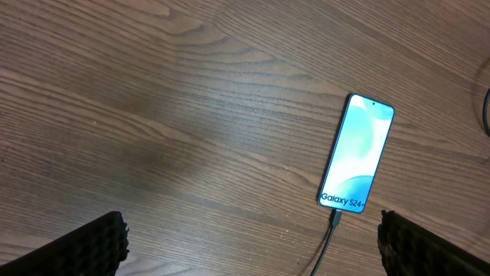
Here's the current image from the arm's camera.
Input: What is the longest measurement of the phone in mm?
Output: Around 156 mm long.
